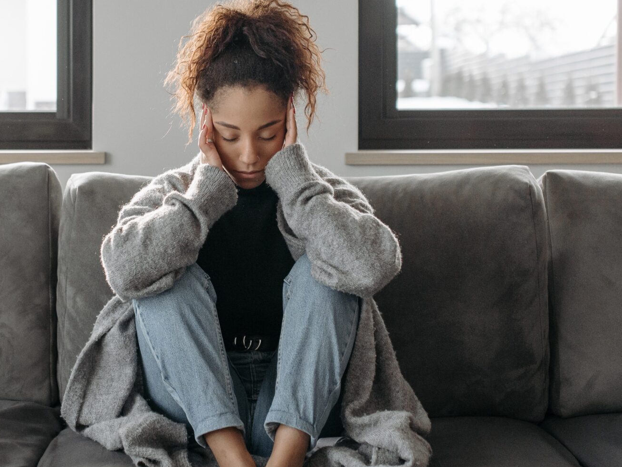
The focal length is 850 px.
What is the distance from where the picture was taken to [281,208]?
1.38 metres

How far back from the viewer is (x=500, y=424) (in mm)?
1468

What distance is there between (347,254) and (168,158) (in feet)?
3.08

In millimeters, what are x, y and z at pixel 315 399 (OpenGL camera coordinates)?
(5, -235, -1197)

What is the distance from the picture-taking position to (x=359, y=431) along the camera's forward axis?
1.26 meters

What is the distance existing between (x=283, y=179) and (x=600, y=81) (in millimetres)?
1302

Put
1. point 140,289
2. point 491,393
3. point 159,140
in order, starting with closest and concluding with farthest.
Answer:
1. point 140,289
2. point 491,393
3. point 159,140

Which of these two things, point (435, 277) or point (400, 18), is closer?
point (435, 277)

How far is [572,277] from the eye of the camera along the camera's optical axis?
155 cm

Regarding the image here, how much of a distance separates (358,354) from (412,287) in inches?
10.2

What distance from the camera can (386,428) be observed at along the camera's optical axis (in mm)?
1217

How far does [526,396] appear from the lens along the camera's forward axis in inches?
59.9

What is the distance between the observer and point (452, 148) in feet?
7.39

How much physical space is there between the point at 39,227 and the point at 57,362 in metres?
0.25

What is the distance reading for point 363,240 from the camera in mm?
1264

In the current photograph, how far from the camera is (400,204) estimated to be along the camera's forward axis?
61.6 inches

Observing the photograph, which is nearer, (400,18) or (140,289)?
(140,289)

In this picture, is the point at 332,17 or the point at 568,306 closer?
the point at 568,306

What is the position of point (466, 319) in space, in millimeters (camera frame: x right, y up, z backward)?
(273, -152, -1523)

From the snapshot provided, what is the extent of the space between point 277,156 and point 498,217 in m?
0.44

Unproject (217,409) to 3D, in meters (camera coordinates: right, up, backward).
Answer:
(-0.13, -0.25, -1.19)

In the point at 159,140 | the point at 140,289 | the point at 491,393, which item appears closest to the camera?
the point at 140,289

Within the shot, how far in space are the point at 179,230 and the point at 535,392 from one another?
708 millimetres
